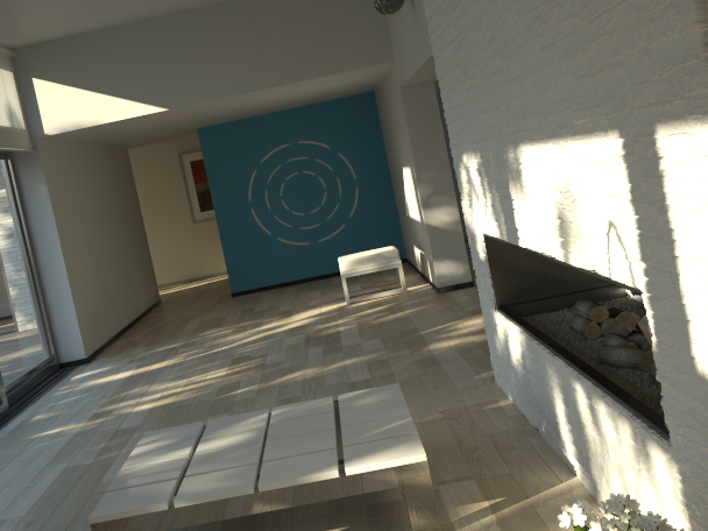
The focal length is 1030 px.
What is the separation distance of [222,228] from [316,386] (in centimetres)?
672

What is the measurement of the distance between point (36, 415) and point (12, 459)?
1.37 metres

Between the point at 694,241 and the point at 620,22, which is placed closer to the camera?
the point at 694,241

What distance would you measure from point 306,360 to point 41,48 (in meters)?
4.17

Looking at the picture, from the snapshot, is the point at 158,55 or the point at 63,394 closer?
the point at 63,394

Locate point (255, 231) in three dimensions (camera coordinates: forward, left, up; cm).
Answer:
(1312, 126, 44)

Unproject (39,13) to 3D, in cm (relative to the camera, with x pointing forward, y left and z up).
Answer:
(815, 253, 203)

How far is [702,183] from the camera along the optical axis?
2124 mm

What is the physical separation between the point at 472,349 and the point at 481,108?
2683 mm

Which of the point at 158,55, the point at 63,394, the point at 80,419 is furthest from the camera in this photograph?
the point at 158,55

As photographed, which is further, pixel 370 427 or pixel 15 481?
pixel 15 481

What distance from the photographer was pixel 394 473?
3638mm

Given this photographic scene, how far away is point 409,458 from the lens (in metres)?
3.63

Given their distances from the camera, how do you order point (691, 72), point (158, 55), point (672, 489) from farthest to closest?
point (158, 55) > point (672, 489) > point (691, 72)

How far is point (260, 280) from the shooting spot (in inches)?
519

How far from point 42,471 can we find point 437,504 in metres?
2.73

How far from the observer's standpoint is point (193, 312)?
12.3 m

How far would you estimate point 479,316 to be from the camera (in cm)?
812

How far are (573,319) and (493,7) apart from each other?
4.95ft

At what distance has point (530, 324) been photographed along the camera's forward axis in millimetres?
4670

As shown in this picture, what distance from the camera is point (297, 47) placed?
9.55m

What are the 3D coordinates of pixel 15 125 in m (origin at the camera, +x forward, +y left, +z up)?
(9.13, 3.05, 1.27)

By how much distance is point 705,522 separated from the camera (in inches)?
100
